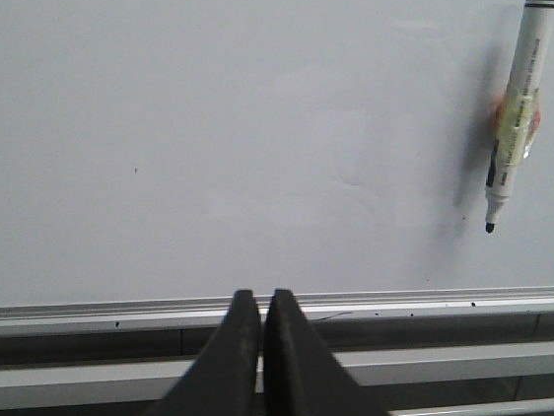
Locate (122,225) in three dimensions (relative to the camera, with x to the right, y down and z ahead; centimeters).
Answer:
(-8.8, 1.0, 27.8)

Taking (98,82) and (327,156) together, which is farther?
(327,156)

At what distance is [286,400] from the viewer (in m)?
0.074

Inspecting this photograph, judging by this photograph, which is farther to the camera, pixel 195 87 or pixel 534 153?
pixel 534 153

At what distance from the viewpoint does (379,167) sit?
0.289 meters

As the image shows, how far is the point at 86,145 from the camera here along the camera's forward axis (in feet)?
0.838

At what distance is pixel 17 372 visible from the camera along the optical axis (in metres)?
0.315

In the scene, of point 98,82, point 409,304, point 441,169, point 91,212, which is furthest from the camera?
point 409,304

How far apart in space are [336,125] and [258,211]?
68mm

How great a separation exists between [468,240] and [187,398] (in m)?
0.286

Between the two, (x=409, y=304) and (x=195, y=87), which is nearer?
(x=195, y=87)

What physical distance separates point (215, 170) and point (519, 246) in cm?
20.9

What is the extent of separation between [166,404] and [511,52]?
278 mm

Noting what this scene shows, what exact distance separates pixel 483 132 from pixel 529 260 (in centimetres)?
10.3

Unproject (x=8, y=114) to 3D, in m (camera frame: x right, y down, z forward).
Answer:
(-0.136, -0.047, 0.243)

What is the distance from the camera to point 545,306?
1.150 ft

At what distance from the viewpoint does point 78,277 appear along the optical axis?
287mm

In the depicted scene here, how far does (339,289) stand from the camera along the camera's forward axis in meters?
0.323

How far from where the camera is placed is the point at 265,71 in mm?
255

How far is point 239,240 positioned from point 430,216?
0.121 metres

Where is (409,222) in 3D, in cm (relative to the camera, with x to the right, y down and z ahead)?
(8.3, 0.9, 30.9)

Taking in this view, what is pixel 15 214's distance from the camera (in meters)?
0.265

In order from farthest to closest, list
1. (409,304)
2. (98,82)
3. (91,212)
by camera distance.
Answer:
(409,304) > (91,212) > (98,82)
